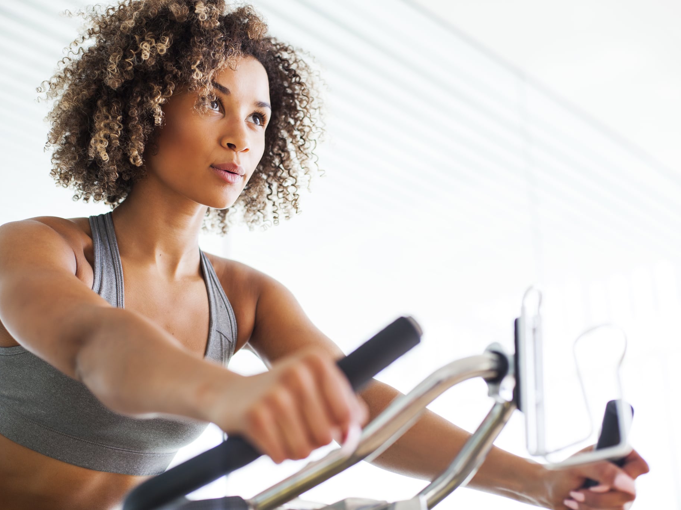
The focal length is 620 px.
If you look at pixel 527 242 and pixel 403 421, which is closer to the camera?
pixel 403 421

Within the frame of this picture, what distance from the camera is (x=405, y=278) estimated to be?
428 cm

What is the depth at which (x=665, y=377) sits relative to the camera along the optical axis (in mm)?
5181

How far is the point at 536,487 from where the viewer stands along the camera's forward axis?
0.94 m

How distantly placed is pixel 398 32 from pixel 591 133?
1.74 meters

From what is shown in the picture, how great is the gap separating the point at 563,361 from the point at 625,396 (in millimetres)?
522

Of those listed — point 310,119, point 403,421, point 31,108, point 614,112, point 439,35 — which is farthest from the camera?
point 614,112

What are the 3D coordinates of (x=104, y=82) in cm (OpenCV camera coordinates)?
(-53, -39, 138)

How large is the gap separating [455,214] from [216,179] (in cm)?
319

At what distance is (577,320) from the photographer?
5018 mm

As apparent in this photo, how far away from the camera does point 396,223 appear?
4043 millimetres

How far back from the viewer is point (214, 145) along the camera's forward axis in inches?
47.7

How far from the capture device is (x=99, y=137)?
132 cm

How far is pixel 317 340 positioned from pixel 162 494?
78 cm

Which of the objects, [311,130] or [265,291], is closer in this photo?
[265,291]

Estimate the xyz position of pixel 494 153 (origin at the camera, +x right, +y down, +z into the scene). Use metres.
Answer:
(1.01, -0.66, 4.10)

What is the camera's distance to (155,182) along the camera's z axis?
130 cm

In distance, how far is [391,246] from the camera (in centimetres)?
411

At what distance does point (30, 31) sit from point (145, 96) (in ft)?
5.62

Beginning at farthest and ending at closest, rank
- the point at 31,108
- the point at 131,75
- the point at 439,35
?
1. the point at 439,35
2. the point at 31,108
3. the point at 131,75

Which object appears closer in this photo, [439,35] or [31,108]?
[31,108]

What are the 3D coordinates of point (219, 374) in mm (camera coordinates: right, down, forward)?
(-96, 95, 494)

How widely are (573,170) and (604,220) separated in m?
0.56
